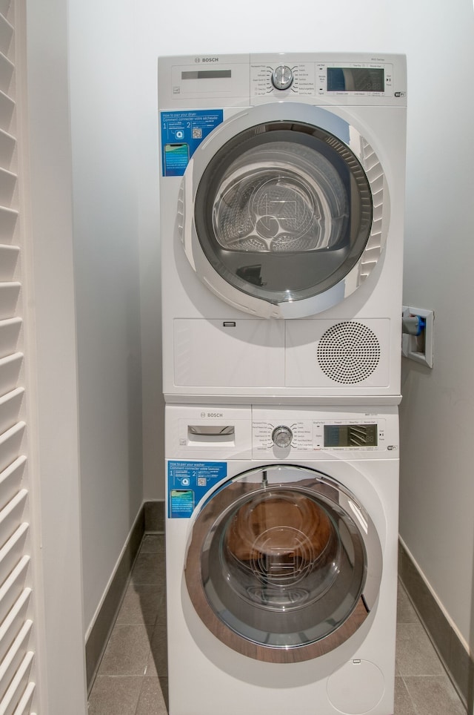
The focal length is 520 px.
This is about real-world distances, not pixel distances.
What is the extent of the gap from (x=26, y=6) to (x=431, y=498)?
1.68m

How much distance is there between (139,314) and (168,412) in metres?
1.02

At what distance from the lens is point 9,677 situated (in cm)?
79

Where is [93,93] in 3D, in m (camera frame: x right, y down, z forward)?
(-0.44, -0.81, 1.62)

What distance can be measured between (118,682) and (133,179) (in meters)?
1.82

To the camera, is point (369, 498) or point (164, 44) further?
point (164, 44)

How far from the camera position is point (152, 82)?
7.21ft

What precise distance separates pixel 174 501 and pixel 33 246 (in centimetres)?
77

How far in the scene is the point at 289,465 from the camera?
4.46 ft

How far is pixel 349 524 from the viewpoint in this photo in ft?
4.36

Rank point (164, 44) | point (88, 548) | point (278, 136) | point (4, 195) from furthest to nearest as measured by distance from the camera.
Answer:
point (164, 44), point (88, 548), point (278, 136), point (4, 195)

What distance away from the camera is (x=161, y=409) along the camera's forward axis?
7.81ft

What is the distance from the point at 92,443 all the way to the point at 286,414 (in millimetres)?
631

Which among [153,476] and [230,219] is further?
[153,476]

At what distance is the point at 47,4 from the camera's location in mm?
855

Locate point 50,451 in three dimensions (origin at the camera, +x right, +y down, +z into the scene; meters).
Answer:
(-0.33, 0.16, 0.92)

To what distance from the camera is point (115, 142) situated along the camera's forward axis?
1.88 meters

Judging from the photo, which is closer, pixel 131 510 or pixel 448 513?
pixel 448 513

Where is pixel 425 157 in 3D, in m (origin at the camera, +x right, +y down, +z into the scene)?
(0.65, -0.68, 1.80)

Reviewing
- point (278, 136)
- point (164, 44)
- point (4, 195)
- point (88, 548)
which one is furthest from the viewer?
point (164, 44)

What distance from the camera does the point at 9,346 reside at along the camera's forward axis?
0.80 metres

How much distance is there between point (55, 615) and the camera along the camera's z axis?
943 millimetres

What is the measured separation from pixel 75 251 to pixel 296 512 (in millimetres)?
924
